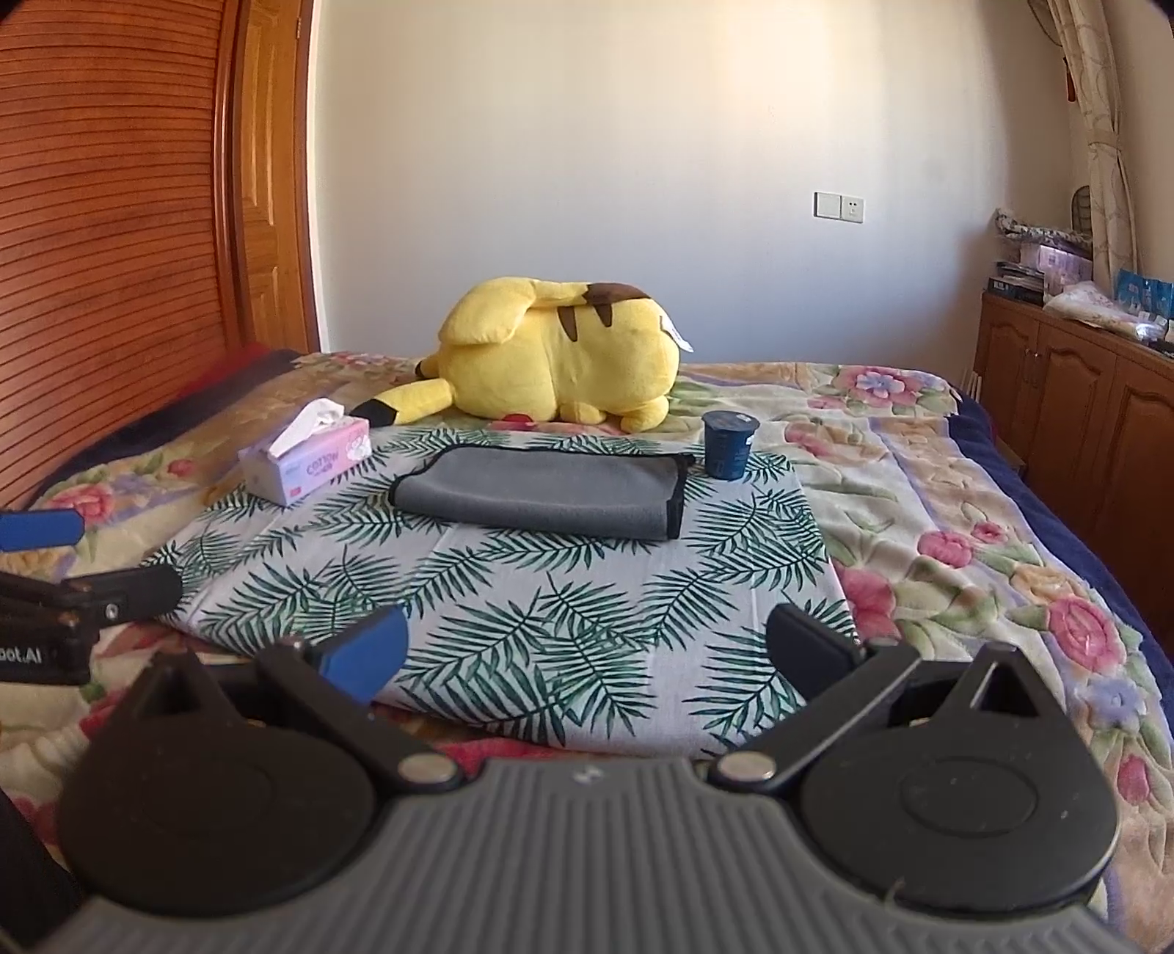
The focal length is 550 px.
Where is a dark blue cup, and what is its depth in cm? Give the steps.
Position in the image: (727, 428)
Edge pixels: (730, 411), (730, 480)
Span in the image = 480 - 411 = 69 px
Physical span ≈ 8.1 cm
Distance = focal length · physical span / span in the image = 550 · 8.1 / 69 = 64.6 cm
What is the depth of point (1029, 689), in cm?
6.1
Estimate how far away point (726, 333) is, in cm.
174.6
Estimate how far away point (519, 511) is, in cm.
52.0
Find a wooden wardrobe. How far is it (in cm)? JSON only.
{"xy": [156, 246], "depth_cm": 69.0}
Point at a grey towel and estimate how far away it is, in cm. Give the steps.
Position in the image: (548, 492)
Edge pixels: (394, 485), (683, 498)
Span in the image = √((683 - 394)² + (498 - 485)²) = 289 px
Physical span ≈ 29.9 cm
Distance = focal length · physical span / span in the image = 550 · 29.9 / 289 = 56.9 cm
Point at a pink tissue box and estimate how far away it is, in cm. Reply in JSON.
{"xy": [283, 478], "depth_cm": 53.3}
